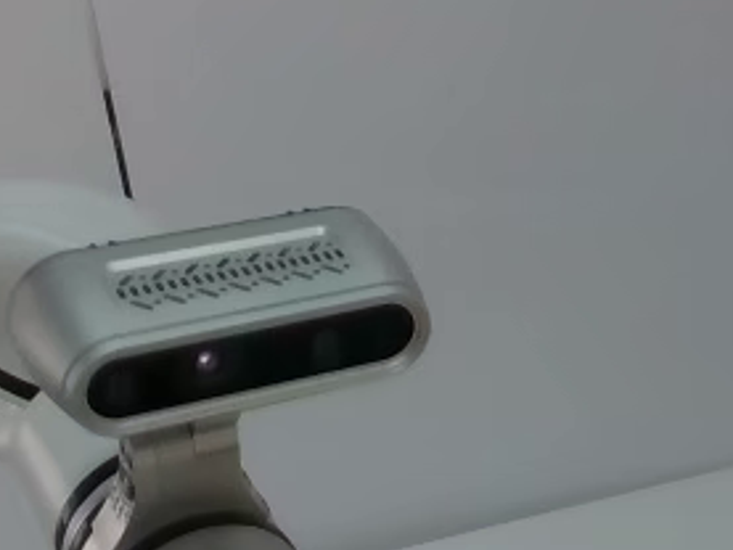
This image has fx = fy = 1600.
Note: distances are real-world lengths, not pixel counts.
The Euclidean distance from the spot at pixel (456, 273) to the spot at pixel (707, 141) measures 0.166m.
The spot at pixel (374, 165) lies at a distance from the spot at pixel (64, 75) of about 0.163m.
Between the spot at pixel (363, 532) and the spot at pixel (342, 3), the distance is 0.290m.
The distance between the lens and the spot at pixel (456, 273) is 0.888m.
